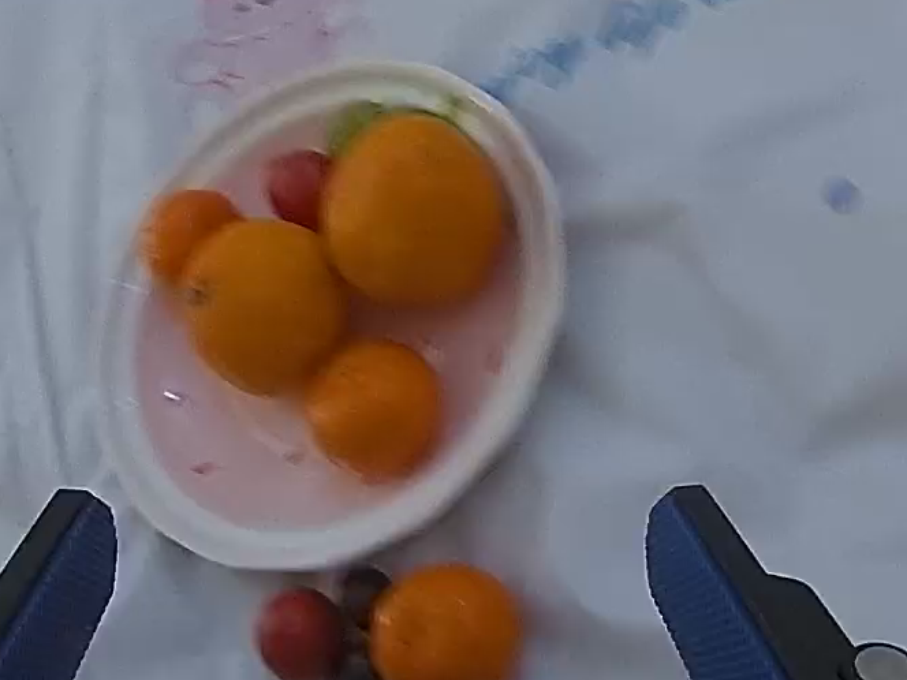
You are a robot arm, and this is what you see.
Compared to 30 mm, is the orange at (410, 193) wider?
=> Yes
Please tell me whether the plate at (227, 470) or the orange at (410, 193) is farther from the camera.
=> It's the plate.
